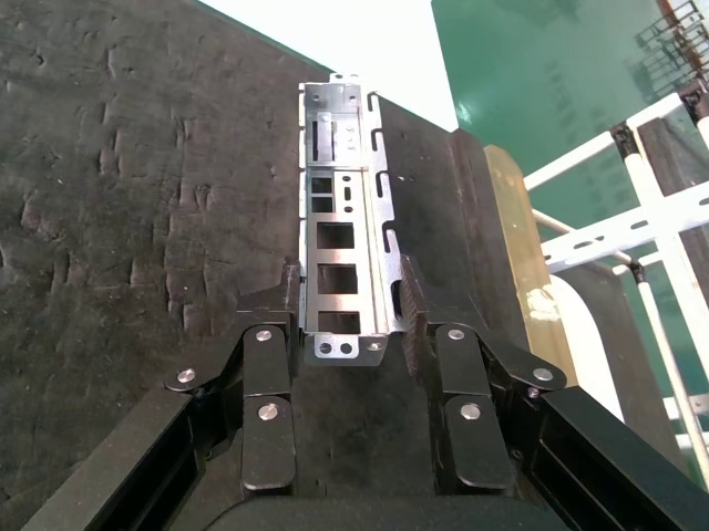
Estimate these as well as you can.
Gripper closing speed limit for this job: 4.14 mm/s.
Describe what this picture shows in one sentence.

A black two-fingered gripper is at a silver metal bracket with rectangular cutouts, above a dark, scuffed surface, with a green floor and white frame bars off to the right.

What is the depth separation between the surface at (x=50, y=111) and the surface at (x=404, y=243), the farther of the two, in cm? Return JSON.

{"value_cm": 9.4}

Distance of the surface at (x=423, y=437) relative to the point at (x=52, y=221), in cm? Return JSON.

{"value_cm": 15.7}

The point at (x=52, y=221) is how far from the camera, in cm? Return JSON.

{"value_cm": 13.2}

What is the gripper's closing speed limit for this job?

4.14 mm/s

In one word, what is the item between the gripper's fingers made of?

Metal

